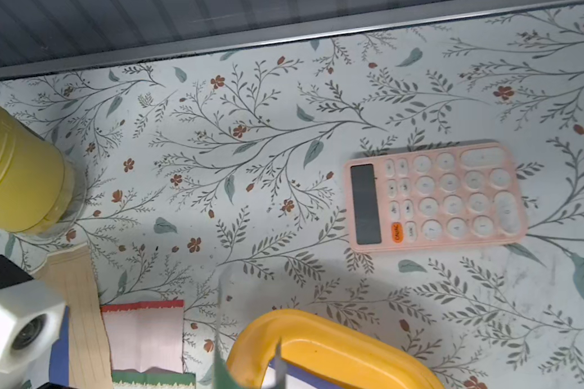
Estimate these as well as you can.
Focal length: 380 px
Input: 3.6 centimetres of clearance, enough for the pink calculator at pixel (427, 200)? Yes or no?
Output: no
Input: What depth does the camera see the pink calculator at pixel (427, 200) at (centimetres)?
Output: 33.4 centimetres
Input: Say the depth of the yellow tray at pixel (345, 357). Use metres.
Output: 0.323 metres
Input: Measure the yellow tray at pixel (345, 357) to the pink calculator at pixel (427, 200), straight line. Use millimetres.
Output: 147 millimetres
